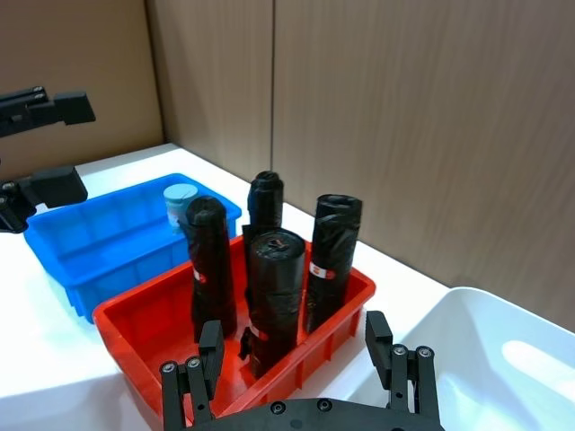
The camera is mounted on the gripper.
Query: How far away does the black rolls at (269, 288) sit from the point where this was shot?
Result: 28.5 centimetres
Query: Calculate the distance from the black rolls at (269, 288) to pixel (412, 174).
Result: 28.7 centimetres
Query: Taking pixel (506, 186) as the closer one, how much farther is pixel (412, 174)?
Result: 7.7 centimetres
